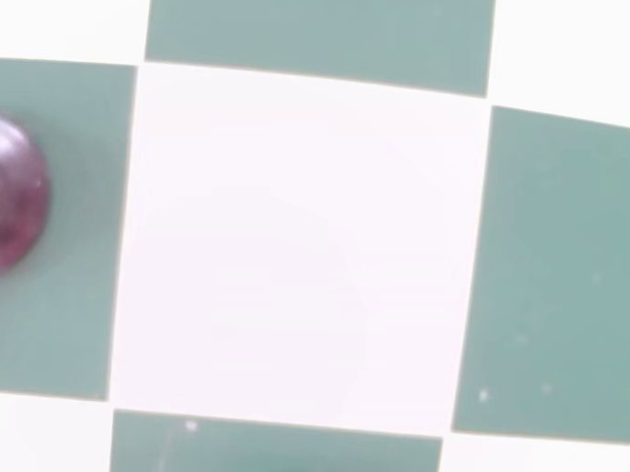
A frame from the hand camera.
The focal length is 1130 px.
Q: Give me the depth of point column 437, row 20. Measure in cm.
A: About 11.6 centimetres
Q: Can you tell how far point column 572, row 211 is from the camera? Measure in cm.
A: About 11.9 centimetres
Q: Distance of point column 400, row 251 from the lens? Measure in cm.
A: About 11.8 centimetres
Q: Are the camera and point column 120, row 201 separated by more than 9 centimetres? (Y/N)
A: Y
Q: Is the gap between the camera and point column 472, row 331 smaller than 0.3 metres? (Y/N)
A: Y
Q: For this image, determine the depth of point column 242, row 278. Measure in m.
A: About 0.117 metres
